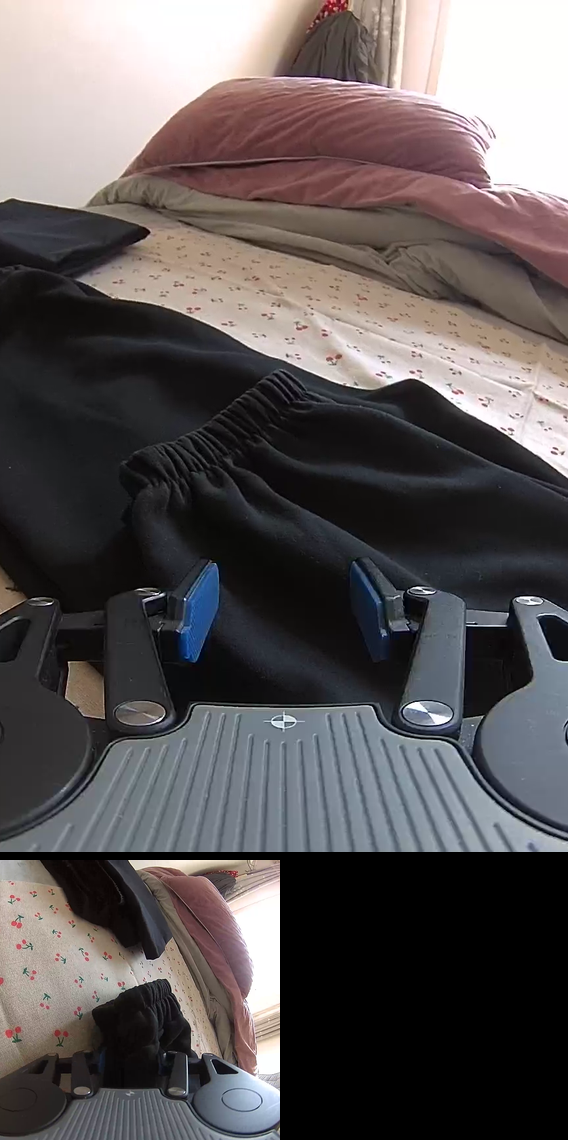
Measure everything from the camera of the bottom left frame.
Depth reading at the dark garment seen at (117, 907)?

about 8.0 in

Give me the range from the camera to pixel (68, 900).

about 6.8 in

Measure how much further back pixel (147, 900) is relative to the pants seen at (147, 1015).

about 8.2 in

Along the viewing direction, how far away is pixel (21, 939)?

about 4.3 in

